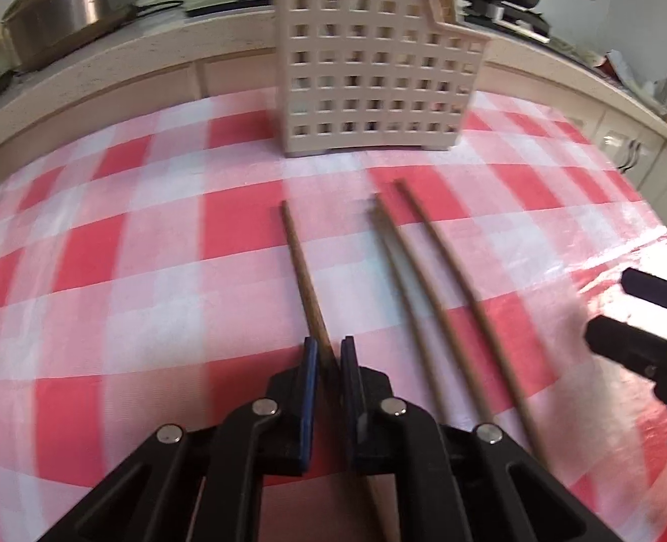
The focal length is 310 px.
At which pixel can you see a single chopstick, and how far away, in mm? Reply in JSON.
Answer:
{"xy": [298, 263], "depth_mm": 160}

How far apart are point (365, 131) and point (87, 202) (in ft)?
0.74

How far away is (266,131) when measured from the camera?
238mm

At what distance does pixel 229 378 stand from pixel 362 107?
183 mm

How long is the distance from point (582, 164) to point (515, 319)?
0.936 ft

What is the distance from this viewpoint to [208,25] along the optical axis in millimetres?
199

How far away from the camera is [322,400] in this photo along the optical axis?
119 millimetres

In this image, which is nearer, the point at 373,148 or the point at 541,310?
the point at 541,310

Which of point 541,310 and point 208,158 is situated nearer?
point 541,310

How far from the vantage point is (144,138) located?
23.8cm

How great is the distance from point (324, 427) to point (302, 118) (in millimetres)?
182

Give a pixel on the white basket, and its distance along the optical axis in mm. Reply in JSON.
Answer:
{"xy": [371, 57], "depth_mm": 160}

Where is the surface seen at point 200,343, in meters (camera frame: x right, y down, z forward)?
(-0.061, 0.033, 0.132)

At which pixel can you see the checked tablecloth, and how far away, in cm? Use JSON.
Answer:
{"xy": [128, 253], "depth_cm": 15.9}

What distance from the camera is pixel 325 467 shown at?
104mm

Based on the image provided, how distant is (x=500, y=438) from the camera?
0.200 feet

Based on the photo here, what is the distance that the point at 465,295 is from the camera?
0.15 meters

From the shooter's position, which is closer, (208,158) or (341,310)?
(341,310)

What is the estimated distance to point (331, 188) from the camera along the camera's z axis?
0.644ft

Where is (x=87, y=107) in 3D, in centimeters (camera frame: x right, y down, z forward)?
(-27.0, -18.0, 22.4)
